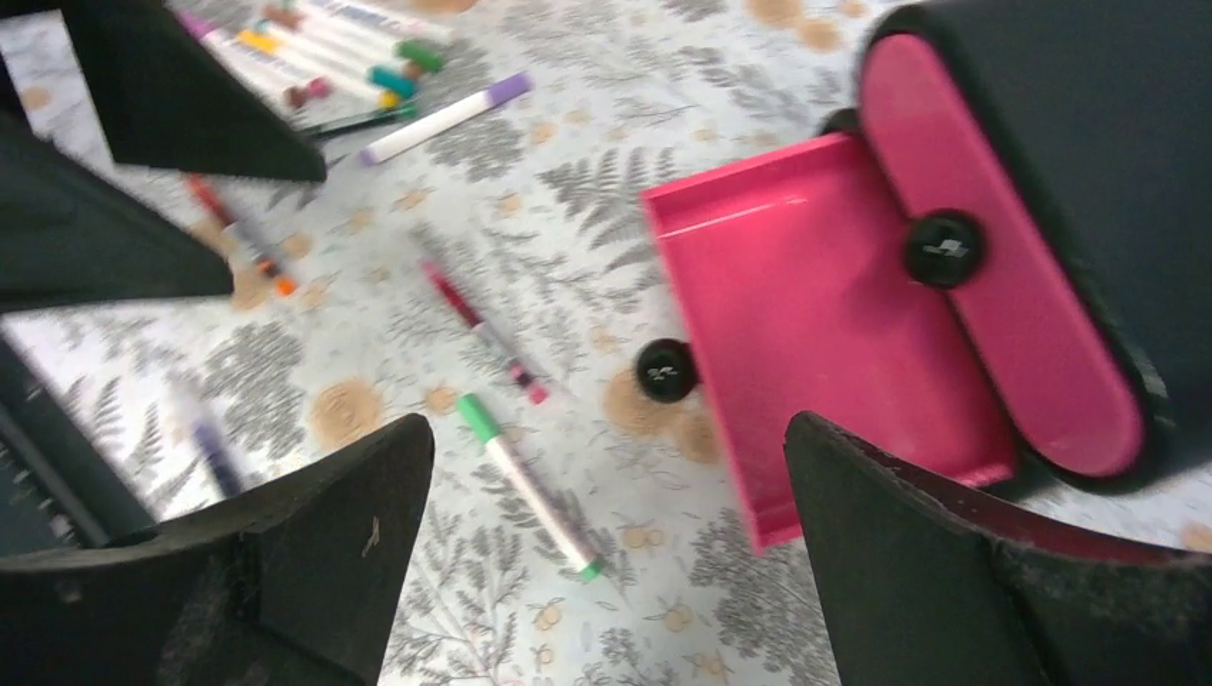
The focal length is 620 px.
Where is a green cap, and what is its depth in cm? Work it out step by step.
Location: (478, 418)
Edges: (463, 396), (492, 437)
Apparent size = sqrt((492 - 463)**2 + (437 - 396)**2) = 50 px
True size ~ 2.9 cm
Depth = focal length * true size / apparent size = 620 * 2.9 / 50 = 36.0 cm
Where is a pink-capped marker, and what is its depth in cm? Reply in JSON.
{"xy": [469, 315], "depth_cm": 36.7}
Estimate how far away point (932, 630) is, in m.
0.081
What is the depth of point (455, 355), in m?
0.368
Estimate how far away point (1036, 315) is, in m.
0.207
